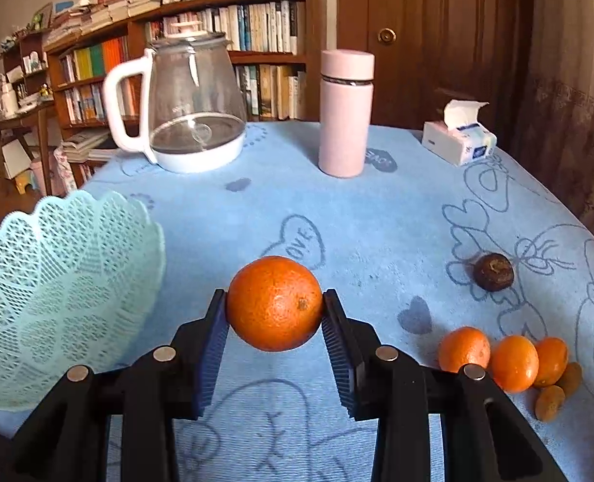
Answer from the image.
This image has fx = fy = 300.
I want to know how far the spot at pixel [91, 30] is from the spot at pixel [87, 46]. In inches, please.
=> About 8.8 inches
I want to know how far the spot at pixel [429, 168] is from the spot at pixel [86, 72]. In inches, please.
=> About 70.7 inches
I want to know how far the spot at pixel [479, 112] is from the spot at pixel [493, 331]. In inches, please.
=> About 45.3 inches
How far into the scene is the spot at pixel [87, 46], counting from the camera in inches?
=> About 42.6 inches
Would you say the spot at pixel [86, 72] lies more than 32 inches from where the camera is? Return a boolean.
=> True
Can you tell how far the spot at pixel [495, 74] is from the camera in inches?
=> About 34.3 inches
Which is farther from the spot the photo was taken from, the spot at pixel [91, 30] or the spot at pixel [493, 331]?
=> The spot at pixel [91, 30]
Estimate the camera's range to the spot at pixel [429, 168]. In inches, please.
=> About 16.2 inches
